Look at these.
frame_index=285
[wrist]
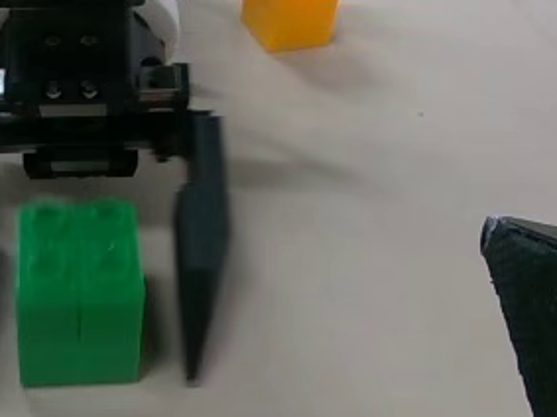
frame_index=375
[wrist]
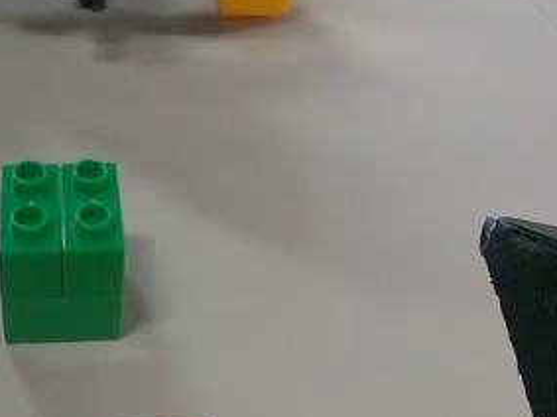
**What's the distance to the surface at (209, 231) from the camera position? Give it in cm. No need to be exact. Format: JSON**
{"estimate_cm": 26}

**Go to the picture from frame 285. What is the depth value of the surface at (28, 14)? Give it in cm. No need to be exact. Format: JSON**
{"estimate_cm": 22}

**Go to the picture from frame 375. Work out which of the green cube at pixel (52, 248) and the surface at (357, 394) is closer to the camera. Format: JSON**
{"estimate": "green cube at pixel (52, 248)"}

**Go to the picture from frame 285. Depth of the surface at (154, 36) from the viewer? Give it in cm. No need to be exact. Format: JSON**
{"estimate_cm": 25}

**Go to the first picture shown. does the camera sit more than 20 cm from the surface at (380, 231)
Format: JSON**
{"estimate": true}

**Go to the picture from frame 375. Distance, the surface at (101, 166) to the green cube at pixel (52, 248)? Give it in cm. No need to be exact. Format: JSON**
{"estimate_cm": 3}

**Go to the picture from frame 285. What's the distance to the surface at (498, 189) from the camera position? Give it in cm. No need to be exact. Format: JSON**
{"estimate_cm": 31}

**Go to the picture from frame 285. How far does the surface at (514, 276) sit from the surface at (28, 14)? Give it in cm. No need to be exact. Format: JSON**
{"estimate_cm": 17}

